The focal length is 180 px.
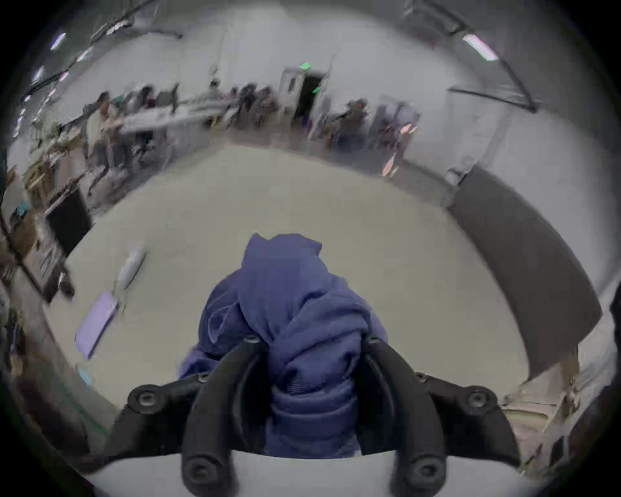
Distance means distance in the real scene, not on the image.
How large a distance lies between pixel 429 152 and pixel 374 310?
8.086 meters

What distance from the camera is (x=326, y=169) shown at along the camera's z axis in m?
1.161

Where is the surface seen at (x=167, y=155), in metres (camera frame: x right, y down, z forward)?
(-0.998, -0.649, 0.916)

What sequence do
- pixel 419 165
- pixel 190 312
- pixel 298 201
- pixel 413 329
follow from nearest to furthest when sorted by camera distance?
1. pixel 190 312
2. pixel 413 329
3. pixel 298 201
4. pixel 419 165

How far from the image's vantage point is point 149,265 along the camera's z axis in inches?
14.18

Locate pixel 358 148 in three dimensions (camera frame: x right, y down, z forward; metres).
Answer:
(1.555, -3.300, 5.317)

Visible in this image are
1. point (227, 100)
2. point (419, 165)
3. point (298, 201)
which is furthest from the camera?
point (419, 165)

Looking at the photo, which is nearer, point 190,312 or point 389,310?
point 190,312

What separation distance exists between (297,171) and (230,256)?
72.3cm

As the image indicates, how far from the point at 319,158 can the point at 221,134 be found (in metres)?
2.394

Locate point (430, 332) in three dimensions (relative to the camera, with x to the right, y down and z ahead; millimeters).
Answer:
(351, 246, 433)

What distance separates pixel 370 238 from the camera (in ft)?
2.254

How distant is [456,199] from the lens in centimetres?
120.0

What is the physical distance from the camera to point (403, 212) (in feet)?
3.235

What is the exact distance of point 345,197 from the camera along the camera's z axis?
902 mm

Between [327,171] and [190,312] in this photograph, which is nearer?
[190,312]

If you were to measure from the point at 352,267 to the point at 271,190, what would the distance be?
0.477 m

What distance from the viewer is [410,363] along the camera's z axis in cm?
35.5

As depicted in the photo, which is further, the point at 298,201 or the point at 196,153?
the point at 196,153

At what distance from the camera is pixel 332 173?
3.745ft

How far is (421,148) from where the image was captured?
5.697 meters

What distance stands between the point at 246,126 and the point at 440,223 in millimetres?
4650

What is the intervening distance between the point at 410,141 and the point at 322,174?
6.970 m
